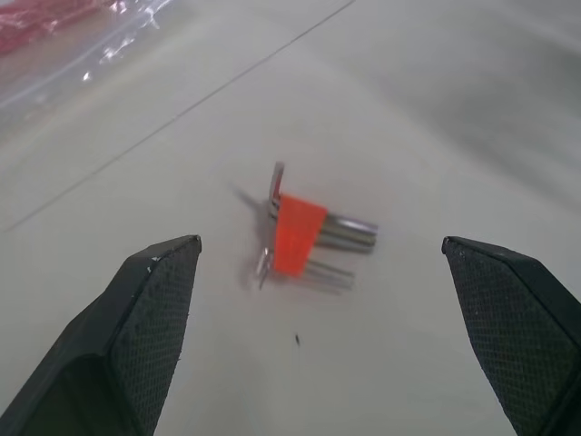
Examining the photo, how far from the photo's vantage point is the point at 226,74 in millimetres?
264

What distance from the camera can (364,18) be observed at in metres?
0.31

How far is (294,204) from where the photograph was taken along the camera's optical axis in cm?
19.4

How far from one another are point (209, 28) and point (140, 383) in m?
0.30

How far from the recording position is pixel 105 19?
0.27 meters

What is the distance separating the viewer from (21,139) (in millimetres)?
226

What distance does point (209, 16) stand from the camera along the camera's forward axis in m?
0.30

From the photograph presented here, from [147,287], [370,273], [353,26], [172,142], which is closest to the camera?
[147,287]

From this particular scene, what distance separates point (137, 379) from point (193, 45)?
0.28m

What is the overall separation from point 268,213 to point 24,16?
0.23m

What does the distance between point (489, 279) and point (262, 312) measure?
11.4 cm

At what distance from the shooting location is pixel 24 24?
248 mm

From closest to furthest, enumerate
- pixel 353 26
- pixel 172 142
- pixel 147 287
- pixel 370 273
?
pixel 147 287, pixel 370 273, pixel 172 142, pixel 353 26

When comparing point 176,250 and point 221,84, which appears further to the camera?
point 221,84

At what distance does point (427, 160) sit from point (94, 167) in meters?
0.21

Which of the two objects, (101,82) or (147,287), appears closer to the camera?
(147,287)

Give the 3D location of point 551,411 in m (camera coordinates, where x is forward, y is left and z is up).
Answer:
(0.061, -0.045, -0.033)

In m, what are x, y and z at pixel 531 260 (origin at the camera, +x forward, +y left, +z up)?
(0.075, -0.052, -0.008)

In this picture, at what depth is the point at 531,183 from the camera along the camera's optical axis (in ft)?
0.75

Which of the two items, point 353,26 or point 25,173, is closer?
point 25,173

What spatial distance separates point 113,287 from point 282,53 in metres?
0.26

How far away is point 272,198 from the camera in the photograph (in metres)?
0.21

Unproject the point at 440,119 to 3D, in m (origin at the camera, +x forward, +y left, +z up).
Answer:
(0.252, -0.108, 0.073)
